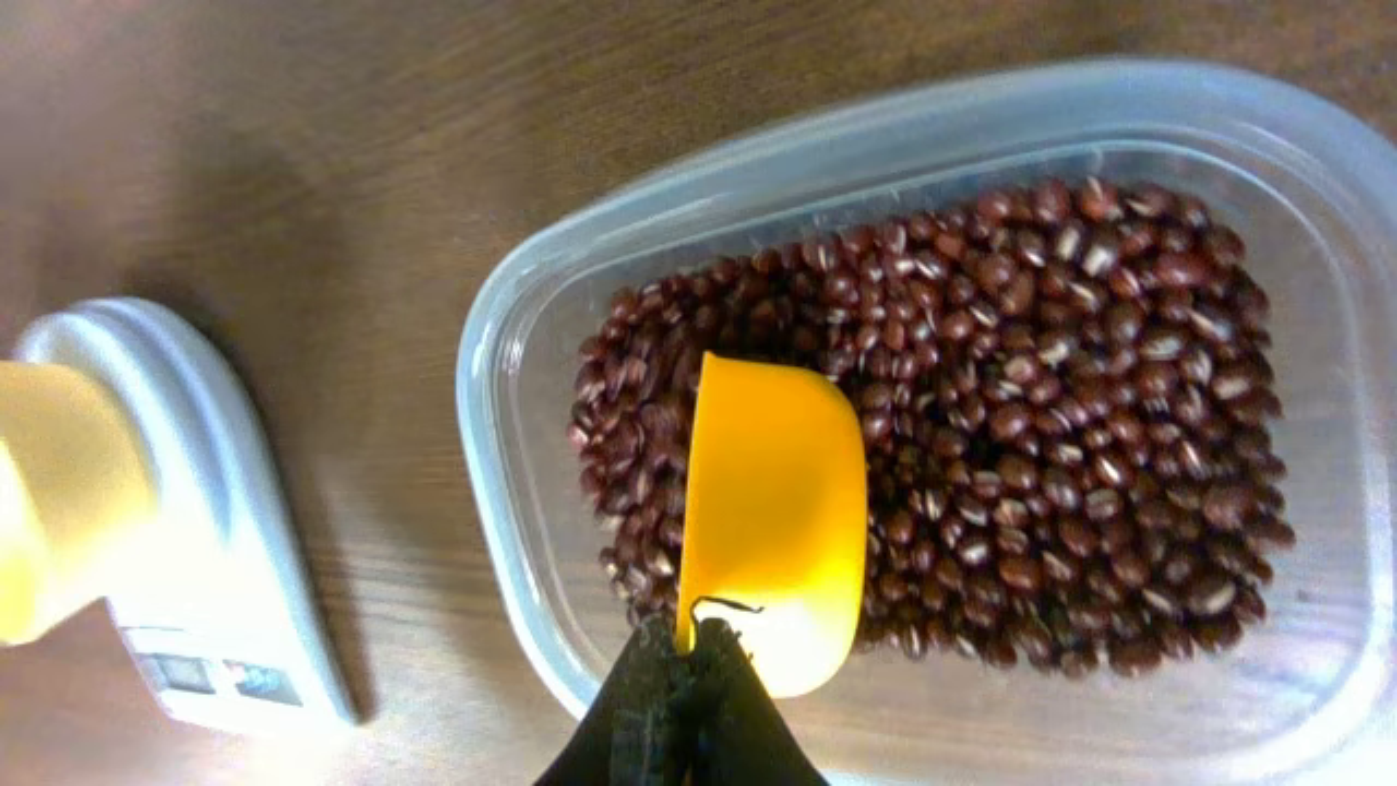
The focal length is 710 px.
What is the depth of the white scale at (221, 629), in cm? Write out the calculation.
Real size ≈ 21.9 cm
Edge pixels: (104, 299), (264, 733)
Size in the image = sqrt((264 - 104)^2 + (733 - 299)^2) = 463 px
Distance from the camera = focal length * real size / size in the image = 710 * 21.9 / 463 = 33.6 cm
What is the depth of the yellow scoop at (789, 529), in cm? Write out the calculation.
Real size ≈ 3.1 cm
Edge pixels: (686, 521), (865, 536)
Size in the image = sqrt((865 - 686)^2 + (536 - 521)^2) = 180 px
Distance from the camera = focal length * real size / size in the image = 710 * 3.1 / 180 = 12.2 cm
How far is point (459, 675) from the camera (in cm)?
29.3
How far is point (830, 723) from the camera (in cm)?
21.6
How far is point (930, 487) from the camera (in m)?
0.15
